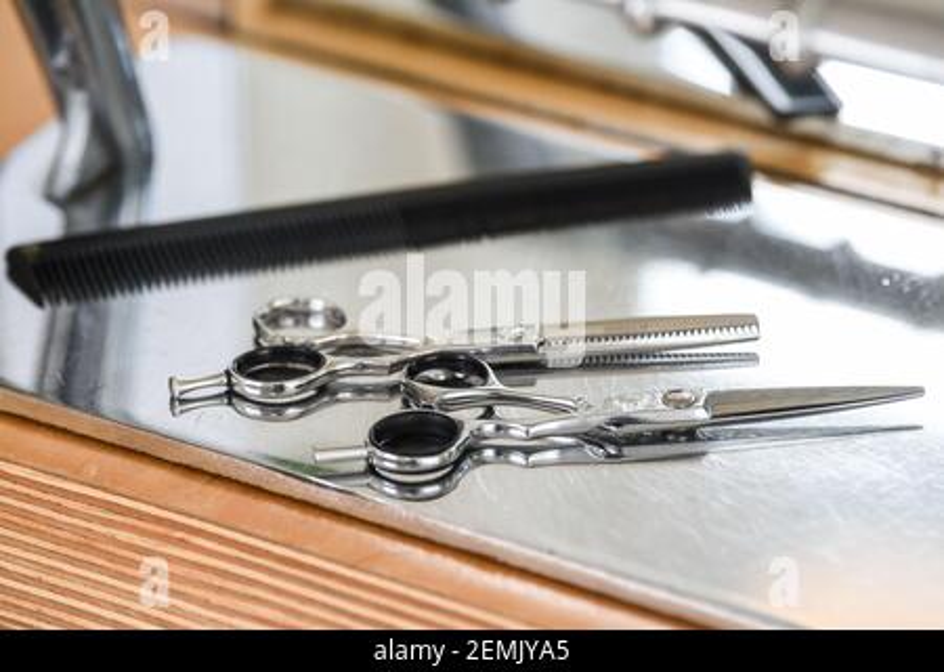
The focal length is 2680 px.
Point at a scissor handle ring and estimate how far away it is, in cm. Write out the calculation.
Position in the image: (277, 374)
Edge pixels: (231, 379), (326, 366)
Span in pixels = √((326 - 231)² + (379 - 366)²) = 96 px
Physical span ≈ 2.7 cm
Distance = focal length × physical span / span in pixels = 2680 × 2.7 / 96 = 75.4 cm
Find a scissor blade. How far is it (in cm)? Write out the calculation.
Position in the image: (651, 334)
Edge pixels: (542, 343), (758, 326)
Span in pixels = √((758 - 542)² + (343 - 326)²) = 217 px
Physical span ≈ 6.3 cm
Distance = focal length × physical span / span in pixels = 2680 × 6.3 / 217 = 77.8 cm
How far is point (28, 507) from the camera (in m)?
0.74
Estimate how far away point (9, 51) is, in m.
1.06
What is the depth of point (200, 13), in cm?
104.9
